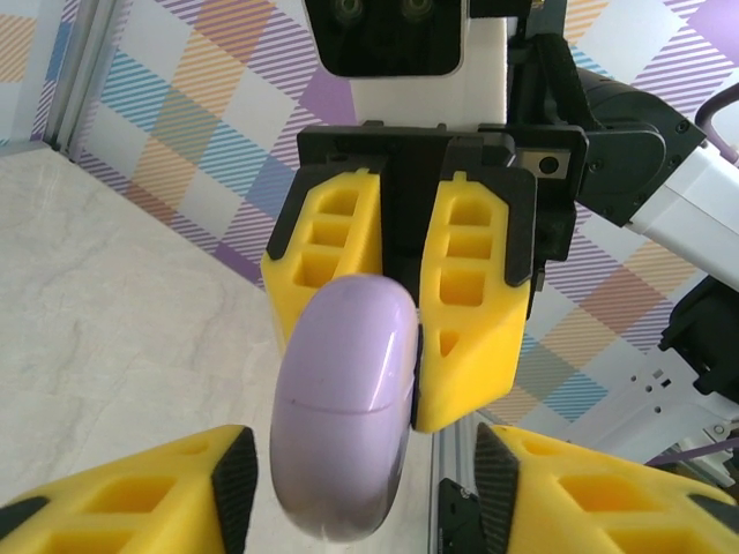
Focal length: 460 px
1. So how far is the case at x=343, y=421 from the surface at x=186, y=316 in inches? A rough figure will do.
22 inches
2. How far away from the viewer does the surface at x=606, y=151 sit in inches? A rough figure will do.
8 inches
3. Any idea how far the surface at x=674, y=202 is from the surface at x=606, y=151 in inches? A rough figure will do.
3 inches
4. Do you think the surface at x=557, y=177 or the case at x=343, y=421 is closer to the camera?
the case at x=343, y=421
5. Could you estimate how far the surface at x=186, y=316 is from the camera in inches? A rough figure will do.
22 inches
